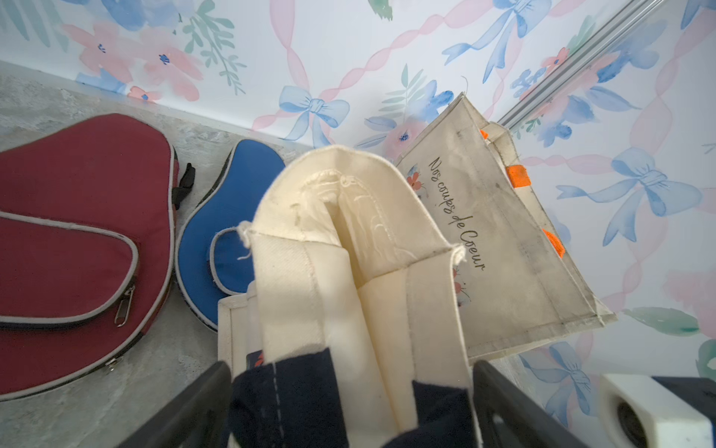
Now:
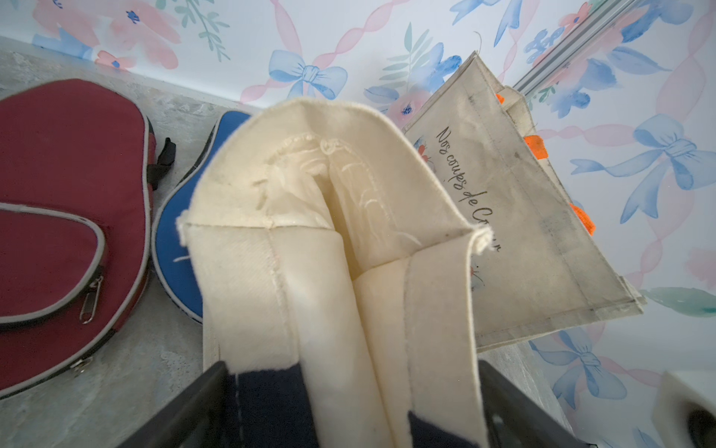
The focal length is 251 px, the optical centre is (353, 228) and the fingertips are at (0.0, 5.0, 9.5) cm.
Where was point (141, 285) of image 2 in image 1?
[165, 294]
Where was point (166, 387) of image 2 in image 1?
[182, 387]
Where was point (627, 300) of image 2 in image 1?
[591, 315]
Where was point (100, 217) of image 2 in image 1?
[134, 233]
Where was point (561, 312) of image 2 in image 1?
[537, 326]
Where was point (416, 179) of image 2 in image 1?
[412, 211]
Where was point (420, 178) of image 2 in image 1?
[415, 210]
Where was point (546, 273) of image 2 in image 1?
[524, 290]
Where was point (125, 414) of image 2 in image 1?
[146, 410]
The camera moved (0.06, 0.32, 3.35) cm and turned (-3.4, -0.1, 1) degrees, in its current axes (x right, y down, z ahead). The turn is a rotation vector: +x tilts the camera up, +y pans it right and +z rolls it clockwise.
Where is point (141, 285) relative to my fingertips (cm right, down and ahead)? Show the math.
Match in image 1: (165, 294)
Lens distortion: small
Without the rotation = (165, 294) rotated by (3.4, 0.1, -1) degrees = (169, 281)
Parallax in x = 169 - 141 = 28 px
Pixels from centre = 169 - 353 = -184 px
Depth = (focal length * move right - pixels from centre * move ahead) / parallax = (251 * 0.06 - (-184) * 3.35) / 28 = (15.06 - (-616.4)) / 28 = 631.46 / 28 = 22.6 cm
Right of the camera ≈ -19.1 cm
Down from the camera ≈ 4.7 cm
From the fingertips = (right, down, depth) - fingertips = (-19.1, 4.7, 22.6) - (0.0, 5.0, 9.5) = (-19.1, -0.3, 13.1) cm
If I closed now, would that point be between the fingertips? no
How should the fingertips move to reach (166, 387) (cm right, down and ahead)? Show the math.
Match in image 1: (182, 387)
Lens distortion: small
Without the rotation = (182, 387) rotated by (3.4, 0.1, -1) degrees = (191, 369)
Parallax in x = 191 - 166 = 25 px
Pixels from centre = 191 - 353 = -162 px
Depth = (focal length * move right - pixels from centre * move ahead) / parallax = (251 * 0.06 - (-162) * 3.35) / 25 = (15.06 - (-542.7)) / 25 = 557.76 / 25 = 22.3 cm
Right of the camera ≈ -16.7 cm
Down from the camera ≈ 13.2 cm
From the fingertips = (right, down, depth) - fingertips = (-16.7, 13.2, 22.3) - (0.0, 5.0, 9.5) = (-16.7, 8.2, 12.8) cm
If I closed now, would that point be between the fingertips? no
